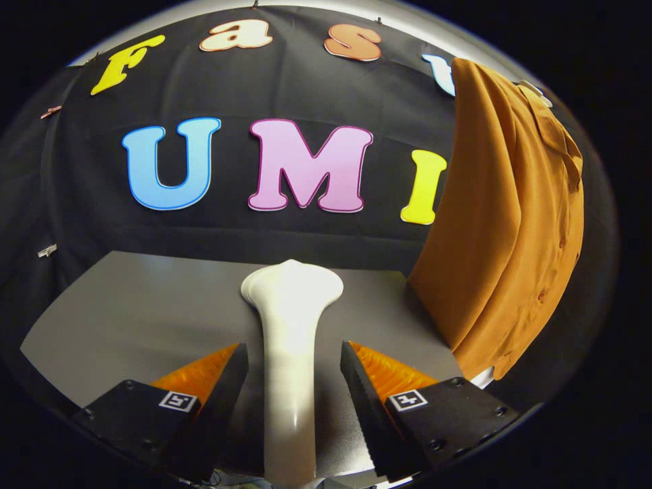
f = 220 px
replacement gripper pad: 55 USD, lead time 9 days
How far are the grey table @ x=128, y=319 and the white garment steamer @ x=291, y=339 from each other? Tell me briefly. Answer: ~0.199 m
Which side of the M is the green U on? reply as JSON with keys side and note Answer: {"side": "left", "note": "the U is blue, not green"}
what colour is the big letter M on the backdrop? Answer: The M is pinkish purple.
Going by depth from the camera, is point x=153, y=242 the nearer one relative to the grey table @ x=128, y=319? Answer: no
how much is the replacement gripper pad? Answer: 55 USD
What's the camera-distance offset of point x=166, y=157 beyond point x=207, y=277? Tell me briefly. Answer: by 0.201 m
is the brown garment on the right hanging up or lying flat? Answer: It's hanging up.
